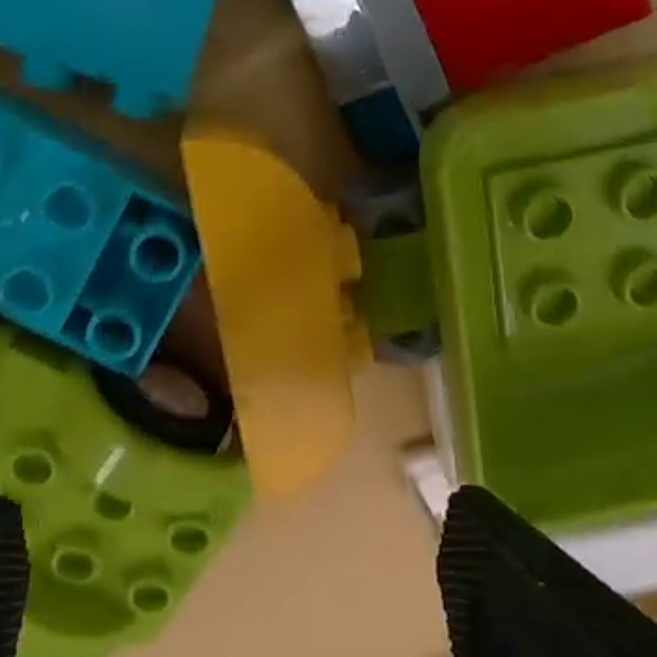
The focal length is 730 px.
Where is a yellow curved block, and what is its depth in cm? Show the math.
Pixel: (281, 255)
Edges: (217, 314), (341, 288)
Size in the image = √((341 − 217)² + (314 − 288)²) = 127 px
True size ≈ 2.0 cm
Depth = focal length × true size / size in the image = 730 × 2.0 / 127 = 11.5 cm
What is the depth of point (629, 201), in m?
0.111
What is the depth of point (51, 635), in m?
0.134
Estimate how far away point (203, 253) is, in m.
0.111
